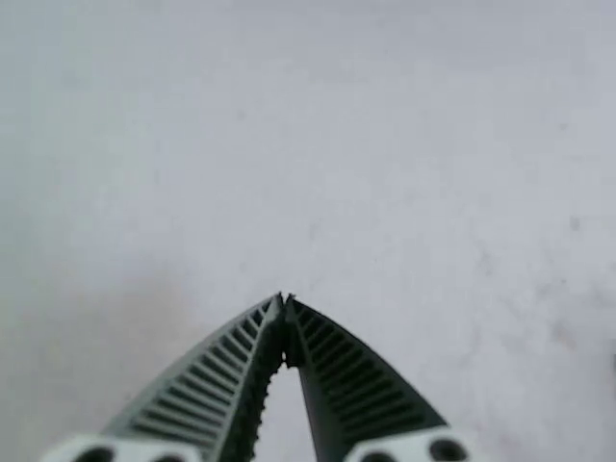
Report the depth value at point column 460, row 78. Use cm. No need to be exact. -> 25
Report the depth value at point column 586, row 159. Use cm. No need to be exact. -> 24
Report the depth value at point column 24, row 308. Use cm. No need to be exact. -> 18
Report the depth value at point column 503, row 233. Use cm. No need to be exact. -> 22
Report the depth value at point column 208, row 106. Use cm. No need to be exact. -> 22
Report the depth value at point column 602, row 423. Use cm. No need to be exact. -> 18
